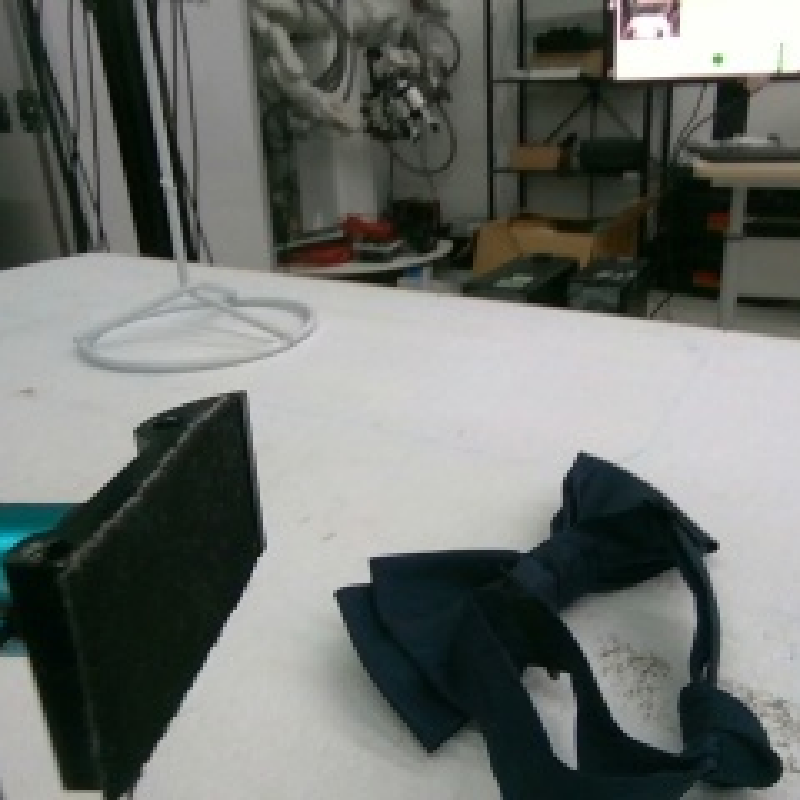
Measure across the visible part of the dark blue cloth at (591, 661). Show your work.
Real size ≈ 7.6 cm
Edges: (428, 745), (716, 598)
Size in the image = √((716 − 428)² + (745 − 598)²) = 323 px
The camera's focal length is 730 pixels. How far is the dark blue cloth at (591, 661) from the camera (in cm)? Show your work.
Depth = focal length × real size / size in the image = 730 × 7.6 / 323 = 17.2 cm
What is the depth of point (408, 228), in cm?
354.2
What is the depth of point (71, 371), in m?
0.39
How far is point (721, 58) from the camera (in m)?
1.62
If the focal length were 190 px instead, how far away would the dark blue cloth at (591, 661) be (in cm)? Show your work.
Depth = focal length × real size / size in the image = 190 × 7.6 / 323 = 4.5 cm
